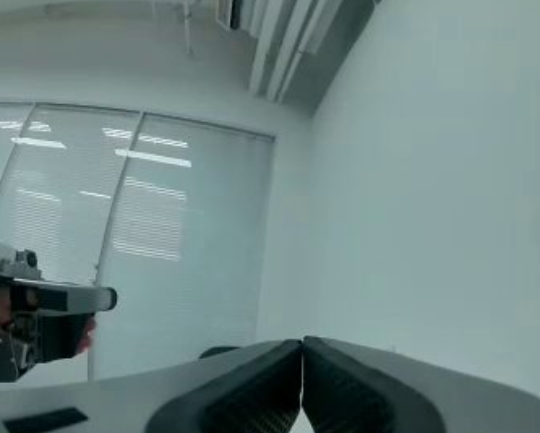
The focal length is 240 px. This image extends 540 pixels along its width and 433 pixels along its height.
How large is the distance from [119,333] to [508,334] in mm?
1908

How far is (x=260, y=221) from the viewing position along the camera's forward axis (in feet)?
5.826

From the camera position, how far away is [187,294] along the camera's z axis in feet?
5.151

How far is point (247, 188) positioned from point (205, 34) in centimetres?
175.5

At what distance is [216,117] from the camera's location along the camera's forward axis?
1949 millimetres

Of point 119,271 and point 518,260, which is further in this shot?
point 119,271

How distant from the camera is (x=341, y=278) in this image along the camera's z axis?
3.342ft

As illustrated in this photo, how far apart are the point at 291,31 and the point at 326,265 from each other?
1531 mm

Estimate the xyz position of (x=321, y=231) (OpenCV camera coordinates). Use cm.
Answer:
(29.5, 8.4, 137.1)

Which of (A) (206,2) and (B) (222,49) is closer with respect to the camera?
(A) (206,2)

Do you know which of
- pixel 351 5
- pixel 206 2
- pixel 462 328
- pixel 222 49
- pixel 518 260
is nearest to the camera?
pixel 518 260

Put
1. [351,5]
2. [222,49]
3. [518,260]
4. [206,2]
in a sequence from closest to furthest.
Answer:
[518,260] < [351,5] < [206,2] < [222,49]

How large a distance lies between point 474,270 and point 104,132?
235.7 centimetres

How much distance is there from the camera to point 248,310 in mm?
1593

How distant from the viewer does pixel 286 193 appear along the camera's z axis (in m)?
1.845

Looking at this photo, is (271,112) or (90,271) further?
(271,112)

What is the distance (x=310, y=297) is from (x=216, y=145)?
1.324 metres

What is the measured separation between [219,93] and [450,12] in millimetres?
1855

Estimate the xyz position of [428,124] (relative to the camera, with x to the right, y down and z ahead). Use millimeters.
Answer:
(464, -281, 608)

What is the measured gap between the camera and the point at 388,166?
80.3 cm

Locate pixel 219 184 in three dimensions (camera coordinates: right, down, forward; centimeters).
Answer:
(-37.2, -23.8, 180.5)

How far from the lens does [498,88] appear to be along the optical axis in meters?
0.367

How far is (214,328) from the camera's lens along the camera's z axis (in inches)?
60.27
